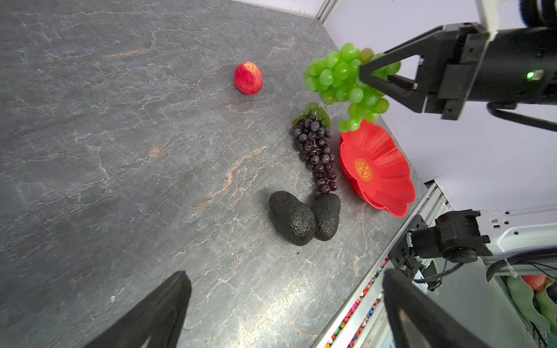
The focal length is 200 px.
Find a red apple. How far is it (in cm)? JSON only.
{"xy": [248, 77], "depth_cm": 37.6}
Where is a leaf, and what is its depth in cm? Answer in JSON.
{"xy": [322, 114], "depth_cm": 43.5}
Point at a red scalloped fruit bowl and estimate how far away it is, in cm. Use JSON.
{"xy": [374, 163], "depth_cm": 53.9}
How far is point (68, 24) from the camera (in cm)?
29.8
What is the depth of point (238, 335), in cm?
25.0
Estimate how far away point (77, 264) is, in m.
0.208
